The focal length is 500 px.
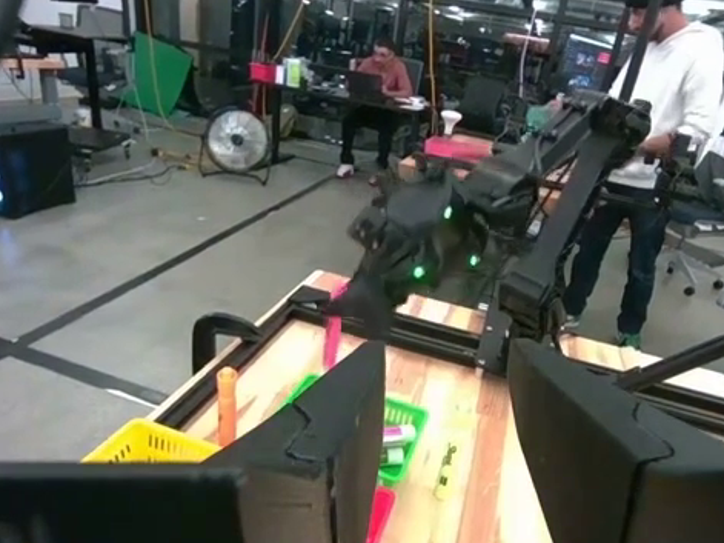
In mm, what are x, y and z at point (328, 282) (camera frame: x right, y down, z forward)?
(-60, 20, 927)

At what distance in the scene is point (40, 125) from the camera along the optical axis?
10.449 feet

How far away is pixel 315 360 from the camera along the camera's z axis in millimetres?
722

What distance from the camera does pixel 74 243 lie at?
2.91 meters

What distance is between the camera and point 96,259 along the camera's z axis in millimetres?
2765

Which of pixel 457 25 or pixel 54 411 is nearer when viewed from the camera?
pixel 54 411

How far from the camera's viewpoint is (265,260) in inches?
116.02

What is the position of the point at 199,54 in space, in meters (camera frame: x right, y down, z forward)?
(-1.591, -2.136, 5.065)

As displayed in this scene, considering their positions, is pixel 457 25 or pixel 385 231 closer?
pixel 385 231

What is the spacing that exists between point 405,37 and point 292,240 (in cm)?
232.6

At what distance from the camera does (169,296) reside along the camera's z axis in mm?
2502

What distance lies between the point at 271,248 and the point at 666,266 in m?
2.69

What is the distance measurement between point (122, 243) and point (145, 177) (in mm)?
1284

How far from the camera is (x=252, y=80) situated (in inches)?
155.14

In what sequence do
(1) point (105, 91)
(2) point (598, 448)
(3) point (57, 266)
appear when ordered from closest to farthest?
(2) point (598, 448), (3) point (57, 266), (1) point (105, 91)

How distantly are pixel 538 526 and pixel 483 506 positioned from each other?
0.06 m

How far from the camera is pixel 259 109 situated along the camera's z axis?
170.12 inches
